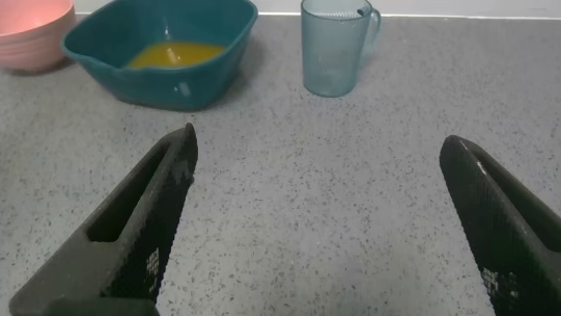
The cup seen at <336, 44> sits 38.6 cm from the camera.
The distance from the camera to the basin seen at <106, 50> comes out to 45.9 cm.
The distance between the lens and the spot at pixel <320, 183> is 34.4 cm.
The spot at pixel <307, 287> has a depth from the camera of 26.8 cm.
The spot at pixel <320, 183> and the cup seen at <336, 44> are 16.4 cm apart.
